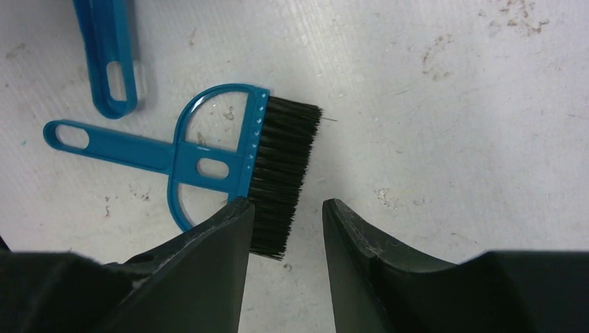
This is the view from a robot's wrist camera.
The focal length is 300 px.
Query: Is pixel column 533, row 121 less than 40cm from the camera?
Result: yes
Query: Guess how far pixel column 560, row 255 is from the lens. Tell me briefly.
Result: Roughly 3.3cm from the viewpoint.
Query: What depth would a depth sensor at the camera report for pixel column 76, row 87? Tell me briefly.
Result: Roughly 17.6cm.
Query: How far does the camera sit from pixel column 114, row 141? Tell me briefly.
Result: Roughly 18.3cm from the viewpoint.
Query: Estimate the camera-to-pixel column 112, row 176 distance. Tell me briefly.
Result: 19.1cm, roughly.
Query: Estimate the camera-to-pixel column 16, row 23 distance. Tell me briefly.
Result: 16.6cm, roughly.
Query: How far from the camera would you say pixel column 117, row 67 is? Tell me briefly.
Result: The depth is 17.1cm.
